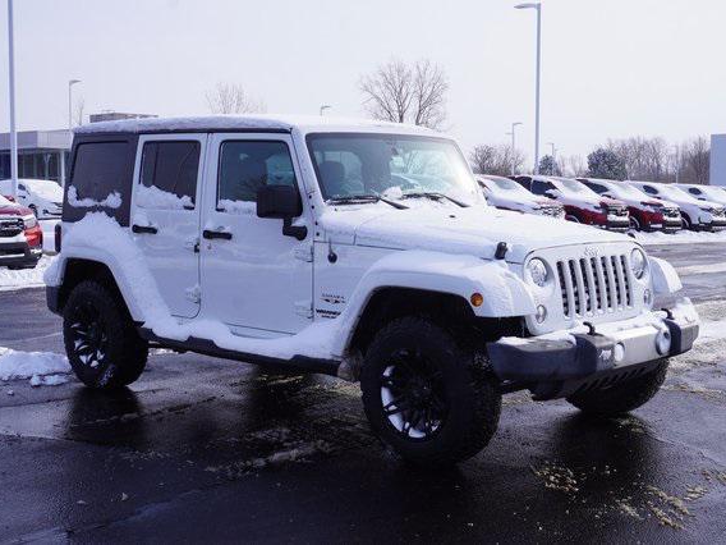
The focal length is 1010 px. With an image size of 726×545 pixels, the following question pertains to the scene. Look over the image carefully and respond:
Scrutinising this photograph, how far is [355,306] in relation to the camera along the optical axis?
576 cm

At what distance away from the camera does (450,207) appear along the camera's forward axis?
6.61 metres

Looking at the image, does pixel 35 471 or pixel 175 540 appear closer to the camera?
pixel 175 540

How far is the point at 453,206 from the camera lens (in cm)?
666

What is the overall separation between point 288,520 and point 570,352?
1.69m

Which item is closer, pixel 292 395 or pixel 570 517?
pixel 570 517

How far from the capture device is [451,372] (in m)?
5.34

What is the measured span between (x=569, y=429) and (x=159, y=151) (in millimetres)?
3477

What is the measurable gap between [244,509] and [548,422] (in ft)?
8.51

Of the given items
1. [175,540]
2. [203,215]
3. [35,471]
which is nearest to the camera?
[175,540]

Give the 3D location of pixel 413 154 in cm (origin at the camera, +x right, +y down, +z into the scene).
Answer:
(35, -82, 698)

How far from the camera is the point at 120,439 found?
249 inches

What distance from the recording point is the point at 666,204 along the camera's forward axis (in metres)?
32.6

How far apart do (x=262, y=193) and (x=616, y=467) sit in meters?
2.64

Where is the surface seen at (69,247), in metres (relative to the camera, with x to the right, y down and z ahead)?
(-2.26, -0.19, 7.81)

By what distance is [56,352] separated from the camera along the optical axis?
950cm

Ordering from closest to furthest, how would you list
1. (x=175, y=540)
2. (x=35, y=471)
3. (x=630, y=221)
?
(x=175, y=540)
(x=35, y=471)
(x=630, y=221)

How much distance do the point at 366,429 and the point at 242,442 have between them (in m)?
0.83

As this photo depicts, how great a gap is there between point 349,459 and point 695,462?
2002 millimetres

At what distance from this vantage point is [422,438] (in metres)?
5.51

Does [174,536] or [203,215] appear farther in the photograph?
[203,215]

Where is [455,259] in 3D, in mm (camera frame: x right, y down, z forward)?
(503, -73, 5457)

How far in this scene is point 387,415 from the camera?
5.65m
